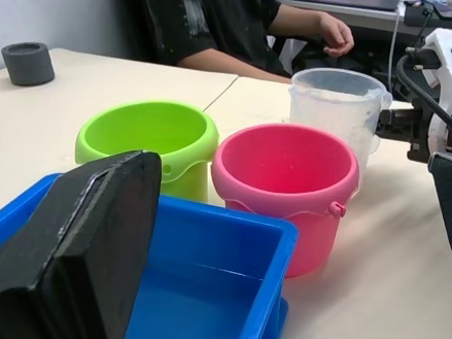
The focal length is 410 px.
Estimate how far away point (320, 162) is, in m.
0.363
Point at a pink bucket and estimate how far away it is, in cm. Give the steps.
Location: (292, 172)
Endpoints: (247, 129), (336, 232)
Size in the image = √((336 − 247)² + (232 − 129)²) = 136 px
True size ≈ 11.9 cm
Distance from the camera = focal length × true size ÷ size in the image = 410 × 11.9 ÷ 136 = 35.9 cm
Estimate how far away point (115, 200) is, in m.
0.069
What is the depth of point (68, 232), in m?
0.061
